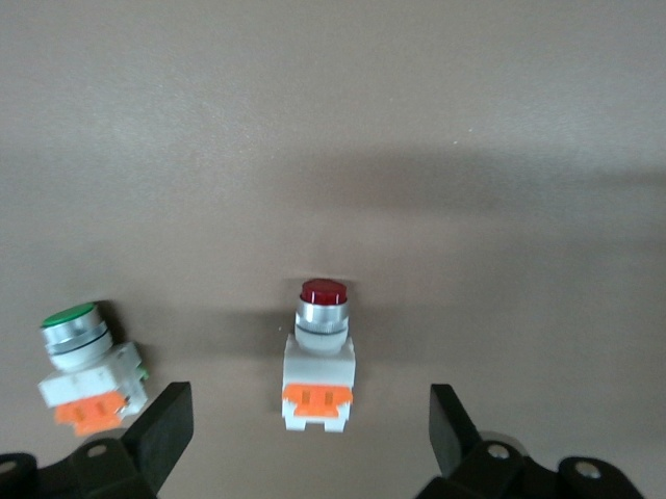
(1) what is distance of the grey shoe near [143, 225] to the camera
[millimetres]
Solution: grey shoe not found
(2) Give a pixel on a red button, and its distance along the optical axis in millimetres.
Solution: [319, 353], 207 mm
